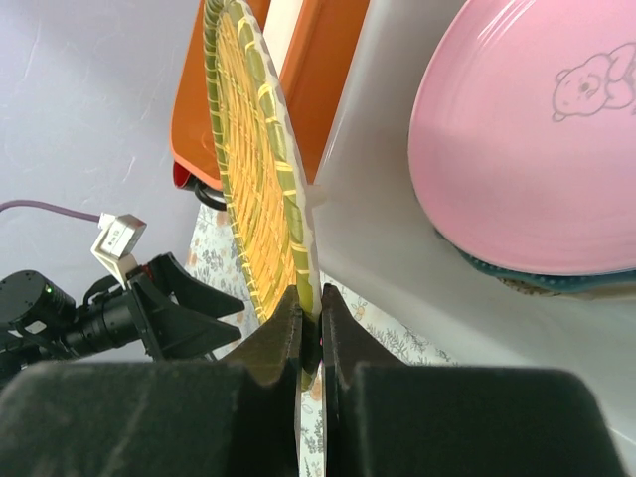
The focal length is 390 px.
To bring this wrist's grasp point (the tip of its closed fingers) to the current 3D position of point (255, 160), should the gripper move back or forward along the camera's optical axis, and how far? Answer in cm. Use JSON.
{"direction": "forward", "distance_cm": 4.0}

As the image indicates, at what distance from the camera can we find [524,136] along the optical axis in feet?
0.710

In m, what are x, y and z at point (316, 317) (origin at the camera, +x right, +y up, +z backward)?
(-0.001, -0.022, -0.117)

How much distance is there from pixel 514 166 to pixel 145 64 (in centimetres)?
73.2

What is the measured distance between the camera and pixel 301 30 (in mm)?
282

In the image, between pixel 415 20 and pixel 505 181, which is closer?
pixel 505 181

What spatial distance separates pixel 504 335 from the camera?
0.194m

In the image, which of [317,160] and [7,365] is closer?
[317,160]

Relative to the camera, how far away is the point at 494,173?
0.225m

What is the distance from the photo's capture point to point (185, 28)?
29.20 inches

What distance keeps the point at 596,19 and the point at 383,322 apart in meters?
0.291

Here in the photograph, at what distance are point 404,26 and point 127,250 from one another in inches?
13.30

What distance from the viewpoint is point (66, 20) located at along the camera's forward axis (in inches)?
25.47

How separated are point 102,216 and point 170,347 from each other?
0.166 metres

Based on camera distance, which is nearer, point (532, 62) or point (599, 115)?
point (599, 115)

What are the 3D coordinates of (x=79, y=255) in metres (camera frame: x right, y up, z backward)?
(-0.479, -0.026, -0.778)

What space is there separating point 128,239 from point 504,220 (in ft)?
1.142

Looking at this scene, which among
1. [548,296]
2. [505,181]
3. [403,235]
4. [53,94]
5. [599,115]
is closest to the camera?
[599,115]

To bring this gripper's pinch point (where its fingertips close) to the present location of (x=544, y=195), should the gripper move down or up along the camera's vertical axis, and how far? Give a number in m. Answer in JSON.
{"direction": "up", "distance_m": 0.044}

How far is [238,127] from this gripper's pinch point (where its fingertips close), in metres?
0.106

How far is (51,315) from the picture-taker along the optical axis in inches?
14.71

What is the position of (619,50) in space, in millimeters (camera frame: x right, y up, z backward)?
(144, 92, -185)

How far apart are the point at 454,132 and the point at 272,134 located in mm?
179

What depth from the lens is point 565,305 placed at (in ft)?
0.884

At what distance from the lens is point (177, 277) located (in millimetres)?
486

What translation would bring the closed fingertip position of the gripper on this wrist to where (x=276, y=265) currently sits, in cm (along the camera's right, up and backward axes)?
(-1.8, 0.8, -3.4)

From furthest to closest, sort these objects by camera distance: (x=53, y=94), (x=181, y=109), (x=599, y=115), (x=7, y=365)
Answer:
(x=53, y=94) > (x=181, y=109) > (x=7, y=365) > (x=599, y=115)
